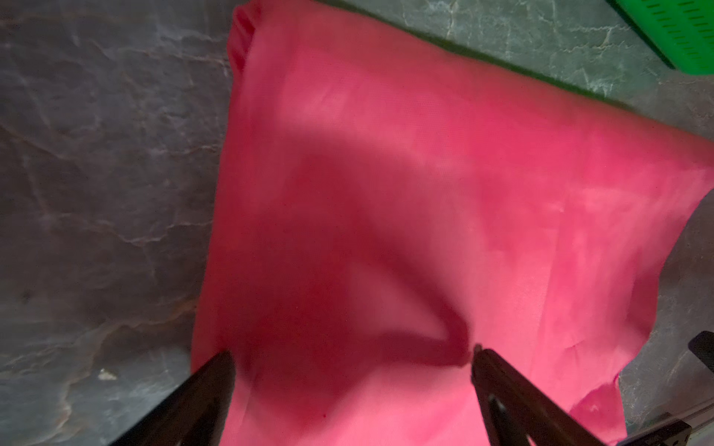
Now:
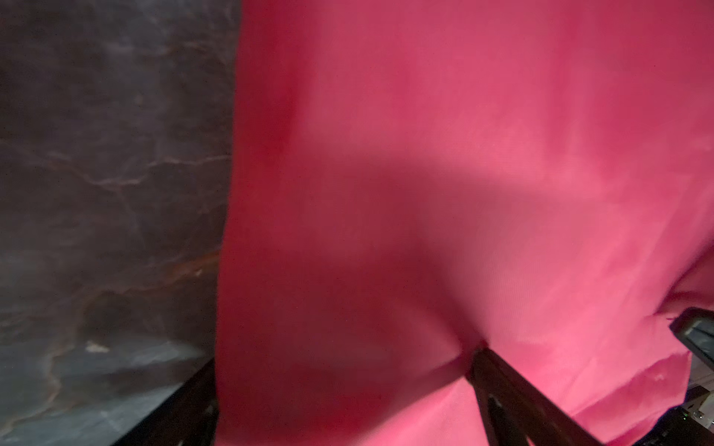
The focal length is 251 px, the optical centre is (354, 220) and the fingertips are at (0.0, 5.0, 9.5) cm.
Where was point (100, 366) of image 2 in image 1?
[107, 393]
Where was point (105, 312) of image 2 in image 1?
[119, 344]
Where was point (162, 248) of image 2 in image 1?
[170, 289]
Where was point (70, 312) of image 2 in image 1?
[91, 343]
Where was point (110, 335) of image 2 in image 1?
[120, 364]
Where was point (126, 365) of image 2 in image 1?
[129, 392]
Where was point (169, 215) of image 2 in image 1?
[179, 263]
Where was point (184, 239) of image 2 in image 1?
[188, 282]
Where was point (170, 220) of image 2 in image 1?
[179, 267]
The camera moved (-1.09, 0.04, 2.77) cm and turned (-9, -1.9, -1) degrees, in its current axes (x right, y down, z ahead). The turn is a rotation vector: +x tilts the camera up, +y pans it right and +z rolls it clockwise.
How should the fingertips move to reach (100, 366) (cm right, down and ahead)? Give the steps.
In image 1: (107, 393)
Lens distortion: small
Without the rotation = (107, 393) rotated by (9, 1.9, 1) degrees = (140, 333)
Disparity in x = 140 - 100 = 40 px
Pixels from centre = 140 - 354 = -214 px
Depth = (focal length · move right - pixels from centre · move ahead) / disparity = (251 · (-1.09) - (-214) · 2.77) / 40 = (-273.59 - (-592.78)) / 40 = 319.19 / 40 = 8.0 cm
Right of the camera ≈ -8.1 cm
Down from the camera ≈ 4.4 cm
Offset = (right, down, depth) - fingertips = (-8.1, 4.4, 8.0) - (0.0, 5.0, 9.5) = (-8.1, -0.6, -1.5) cm
Would closing now pinch that exact spot? no
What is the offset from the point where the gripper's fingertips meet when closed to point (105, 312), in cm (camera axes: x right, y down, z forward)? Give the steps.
In image 1: (119, 344)
Lens distortion: small
Without the rotation = (119, 344) rotated by (9, 1.9, 1) degrees = (146, 292)
Disparity in x = 146 - 105 = 41 px
Pixels from centre = 146 - 354 = -208 px
Depth = (focal length · move right - pixels from centre · move ahead) / disparity = (251 · (-1.09) - (-208) · 2.77) / 41 = (-273.59 - (-576.16)) / 41 = 302.57 / 41 = 7.4 cm
Right of the camera = (x - centre x) · depth / focal length = (105 - 354) · 7.4 / 251 = -7.3 cm
Down from the camera = (y - centre y) · depth / focal length = (312 - 220) · 7.4 / 251 = 2.7 cm
Offset = (right, down, depth) - fingertips = (-7.3, 2.7, 7.4) - (0.0, 5.0, 9.5) = (-7.3, -2.3, -2.1) cm
Would closing now pinch that exact spot? no
